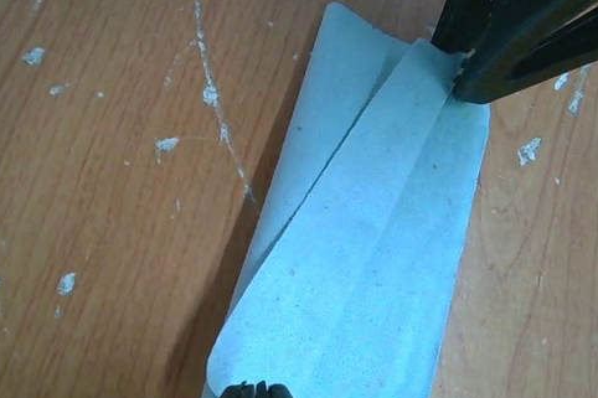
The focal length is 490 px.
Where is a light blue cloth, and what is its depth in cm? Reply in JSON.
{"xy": [336, 318], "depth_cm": 13.8}
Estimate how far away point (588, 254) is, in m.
0.16
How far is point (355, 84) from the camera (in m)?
0.16
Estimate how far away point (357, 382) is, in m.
0.14
